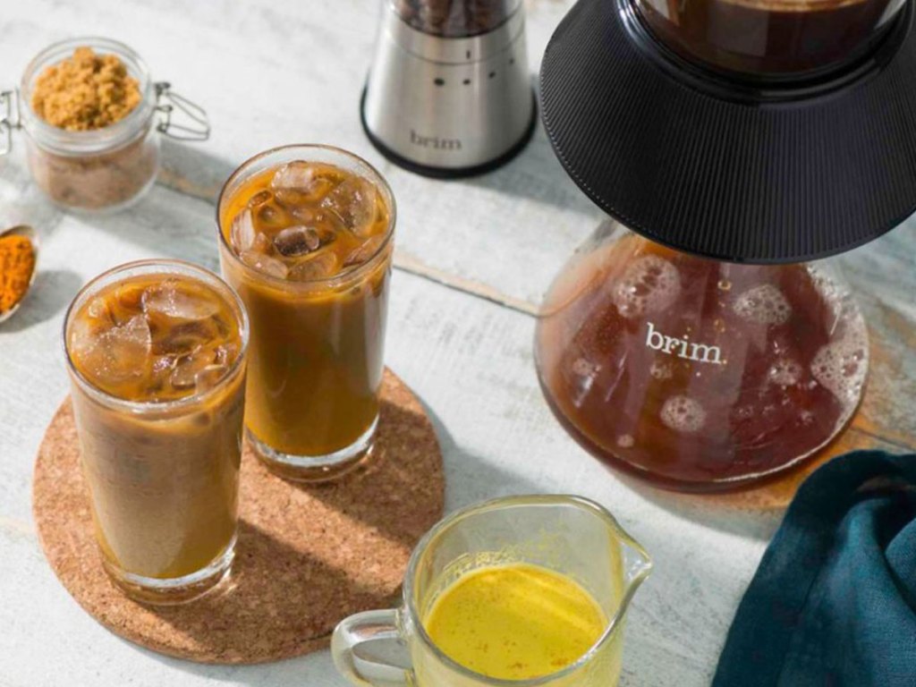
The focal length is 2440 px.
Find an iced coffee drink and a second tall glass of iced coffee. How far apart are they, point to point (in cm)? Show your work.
Iced coffee drink: pixel (160, 423), depth ≈ 95.0 cm
Second tall glass of iced coffee: pixel (311, 302), depth ≈ 98.8 cm
Difference across the image ≈ 7.4 cm
Depth difference = 98.8 - 95.0 = 3.8 cm
Straight-line distance = sqrt(difference across the image^2 + depth difference^2) = sqrt(7.4^2 + 3.8^2) = 8.3 cm
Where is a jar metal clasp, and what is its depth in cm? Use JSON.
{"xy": [186, 113], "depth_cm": 122.8}
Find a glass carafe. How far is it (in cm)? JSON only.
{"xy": [697, 361], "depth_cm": 106.6}
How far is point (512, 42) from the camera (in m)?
1.178
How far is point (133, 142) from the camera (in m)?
1.179
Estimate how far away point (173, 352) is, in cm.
96.0
